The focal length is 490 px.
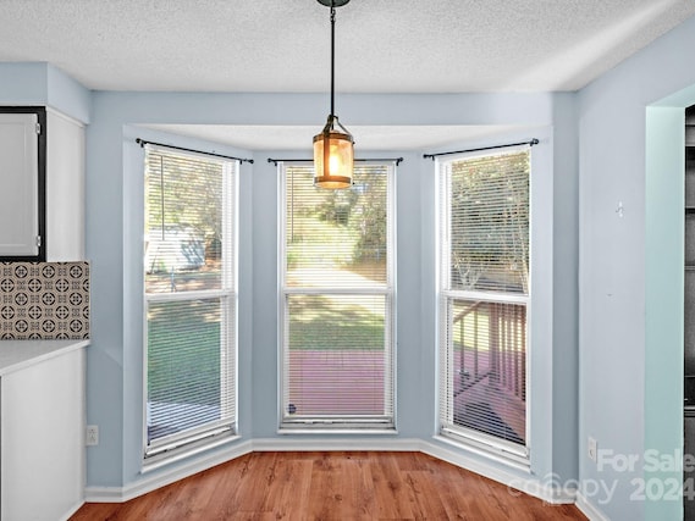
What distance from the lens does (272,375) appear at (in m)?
3.63

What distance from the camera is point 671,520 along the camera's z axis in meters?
2.39

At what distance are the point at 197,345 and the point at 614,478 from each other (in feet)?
8.56

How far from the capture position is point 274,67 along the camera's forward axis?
8.70 ft

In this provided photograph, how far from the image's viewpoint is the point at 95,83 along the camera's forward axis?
2.83 meters

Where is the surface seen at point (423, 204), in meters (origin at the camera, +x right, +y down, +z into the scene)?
(0.55, -0.41, 3.63)

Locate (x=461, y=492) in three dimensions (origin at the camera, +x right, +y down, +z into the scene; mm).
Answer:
(697, 1428, 3064)

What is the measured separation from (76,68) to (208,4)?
110 centimetres

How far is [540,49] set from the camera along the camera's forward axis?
8.07 ft

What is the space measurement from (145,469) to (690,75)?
3532 millimetres

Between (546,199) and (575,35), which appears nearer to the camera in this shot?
(575,35)

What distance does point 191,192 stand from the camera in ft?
10.9

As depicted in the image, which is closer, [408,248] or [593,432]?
[593,432]

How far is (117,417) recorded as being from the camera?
2.94m

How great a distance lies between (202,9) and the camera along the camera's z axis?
2.03 meters

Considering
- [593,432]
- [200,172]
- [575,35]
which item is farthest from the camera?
[200,172]

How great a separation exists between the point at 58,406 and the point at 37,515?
525mm

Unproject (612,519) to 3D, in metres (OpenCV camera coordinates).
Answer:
(1.40, 1.37, 2.66)

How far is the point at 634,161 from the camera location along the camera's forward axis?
2.49 meters

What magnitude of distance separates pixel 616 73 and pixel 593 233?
86cm

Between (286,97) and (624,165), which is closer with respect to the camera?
(624,165)

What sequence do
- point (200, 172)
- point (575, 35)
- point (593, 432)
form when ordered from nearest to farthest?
point (575, 35) < point (593, 432) < point (200, 172)

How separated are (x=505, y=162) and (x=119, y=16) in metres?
2.37
